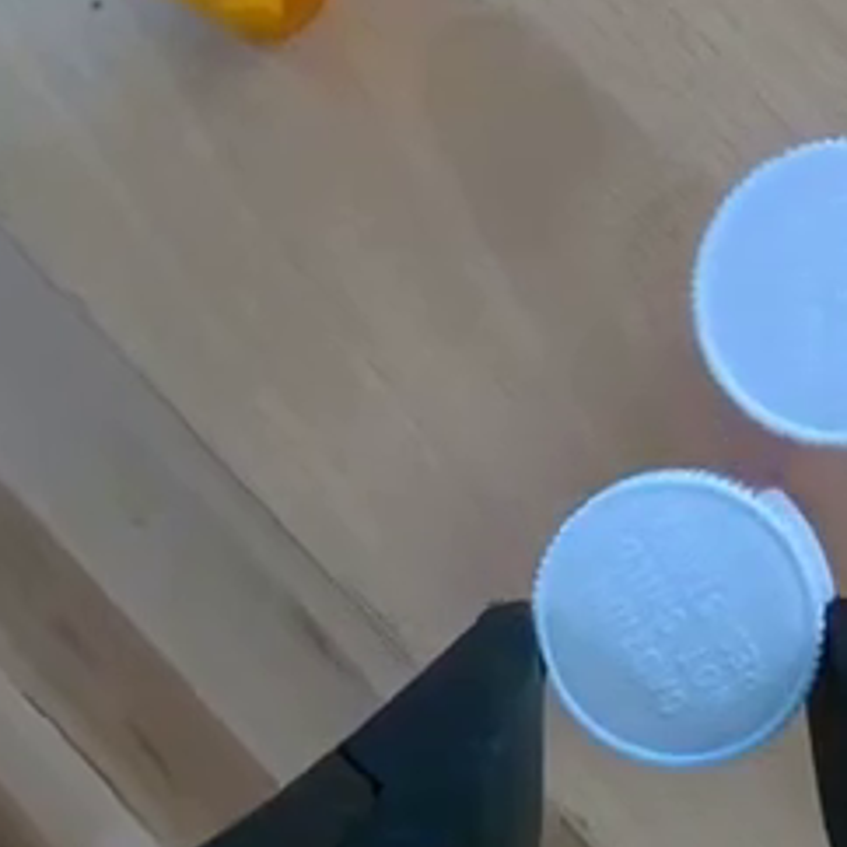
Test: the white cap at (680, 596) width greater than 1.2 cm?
Yep

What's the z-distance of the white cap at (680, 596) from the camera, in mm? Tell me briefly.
From the lens, the white cap at (680, 596) is about 96 mm away.

